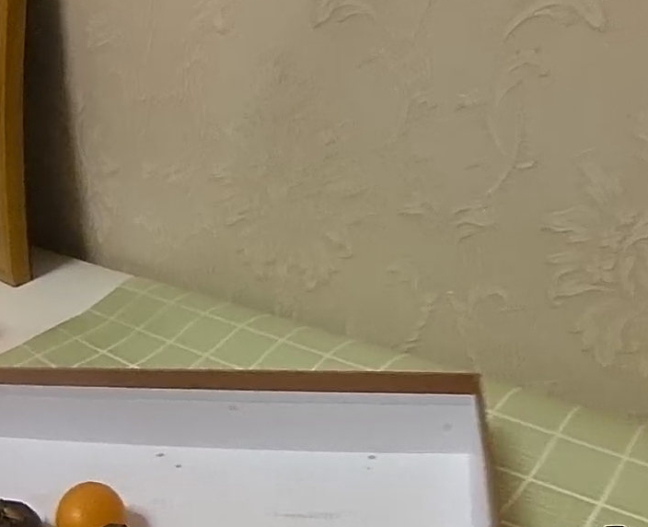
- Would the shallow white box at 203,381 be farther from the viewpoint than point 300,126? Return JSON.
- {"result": false}
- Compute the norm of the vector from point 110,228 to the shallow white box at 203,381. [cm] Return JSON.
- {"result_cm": 34.3}
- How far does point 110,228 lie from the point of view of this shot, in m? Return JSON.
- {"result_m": 0.636}
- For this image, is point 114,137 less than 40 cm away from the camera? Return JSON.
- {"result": false}
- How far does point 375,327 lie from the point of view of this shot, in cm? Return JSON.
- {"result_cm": 46.8}
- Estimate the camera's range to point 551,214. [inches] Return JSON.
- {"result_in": 14.3}
